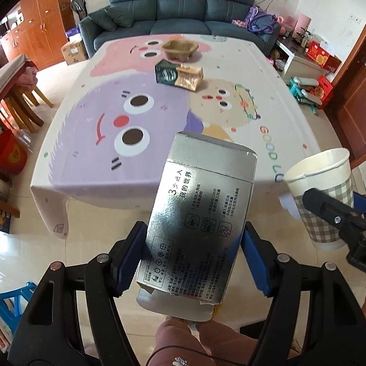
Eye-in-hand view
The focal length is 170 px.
<question>Would you say the silver carton near (x=198, y=217) is wider than 3 cm? (yes/no)</question>
<answer>yes</answer>
<question>i need the depth for the table near (x=227, y=85)
In cm, please. Answer in a sentence.</question>
<answer>The camera is separated from the table near (x=227, y=85) by 40.8 cm.</answer>
<question>What's the camera depth reading for the silver carton near (x=198, y=217)? In cm, please. Answer in a sentence.</question>
<answer>The silver carton near (x=198, y=217) is at a depth of 10.0 cm.</answer>
